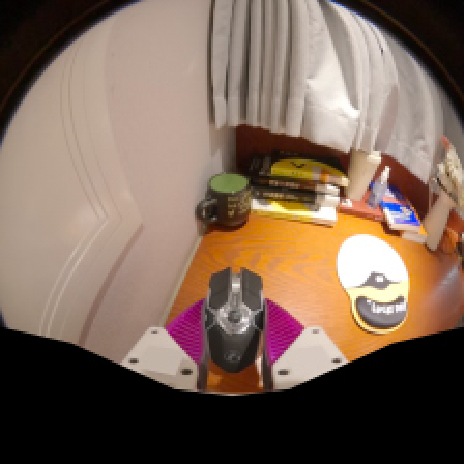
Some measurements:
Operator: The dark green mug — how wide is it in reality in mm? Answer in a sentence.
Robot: I'd put it at 89 millimetres.
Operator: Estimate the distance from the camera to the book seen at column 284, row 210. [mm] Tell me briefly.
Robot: Roughly 408 millimetres from the viewpoint.
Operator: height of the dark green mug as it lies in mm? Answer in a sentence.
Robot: It stands 100 millimetres high.
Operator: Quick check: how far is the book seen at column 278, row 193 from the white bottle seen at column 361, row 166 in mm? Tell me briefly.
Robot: ~243 millimetres
